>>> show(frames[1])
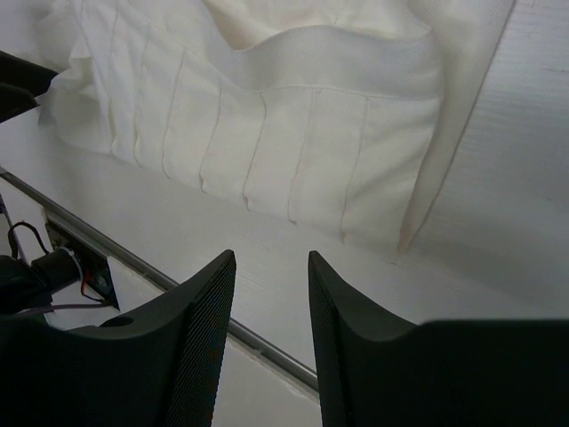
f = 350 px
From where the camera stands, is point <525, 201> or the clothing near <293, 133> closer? point <525, 201>
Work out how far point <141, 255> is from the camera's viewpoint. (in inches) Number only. 18.1
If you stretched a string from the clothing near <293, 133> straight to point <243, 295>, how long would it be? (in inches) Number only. 7.6
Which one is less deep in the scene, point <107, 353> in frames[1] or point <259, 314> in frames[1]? point <107, 353> in frames[1]
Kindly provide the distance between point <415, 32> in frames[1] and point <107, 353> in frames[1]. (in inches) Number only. 7.7
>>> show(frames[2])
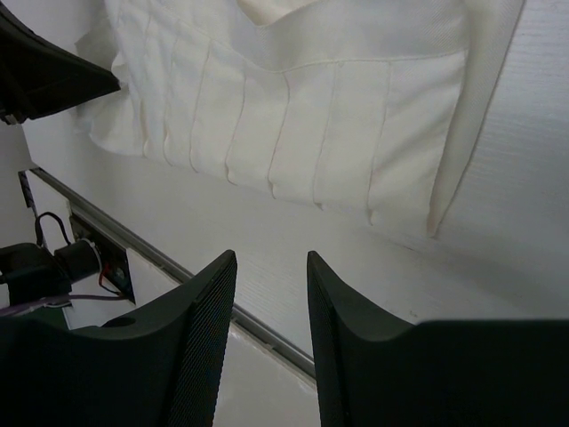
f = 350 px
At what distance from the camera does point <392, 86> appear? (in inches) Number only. 8.1
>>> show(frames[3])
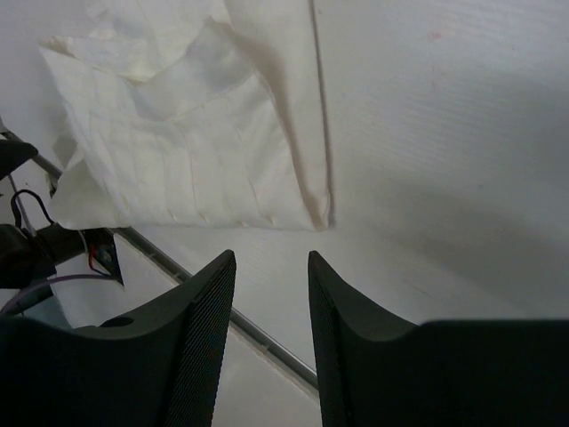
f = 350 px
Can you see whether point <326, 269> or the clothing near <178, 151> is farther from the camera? clothing near <178, 151>
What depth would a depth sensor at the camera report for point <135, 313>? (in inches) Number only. 3.3
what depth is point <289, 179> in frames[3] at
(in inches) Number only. 8.7
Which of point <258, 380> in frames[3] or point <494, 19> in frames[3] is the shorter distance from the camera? point <494, 19> in frames[3]
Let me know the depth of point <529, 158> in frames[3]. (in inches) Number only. 6.2
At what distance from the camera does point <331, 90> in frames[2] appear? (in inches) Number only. 9.1
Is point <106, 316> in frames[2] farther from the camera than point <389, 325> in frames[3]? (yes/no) Yes.
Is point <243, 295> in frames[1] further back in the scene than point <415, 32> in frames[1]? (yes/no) Yes.
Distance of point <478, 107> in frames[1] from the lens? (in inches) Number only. 6.8
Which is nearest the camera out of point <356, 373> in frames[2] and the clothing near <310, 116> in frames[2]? point <356, 373> in frames[2]
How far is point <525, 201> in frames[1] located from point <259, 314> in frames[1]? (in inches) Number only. 10.1
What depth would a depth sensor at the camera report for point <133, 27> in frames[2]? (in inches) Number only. 11.4
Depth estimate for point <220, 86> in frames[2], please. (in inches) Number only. 10.5
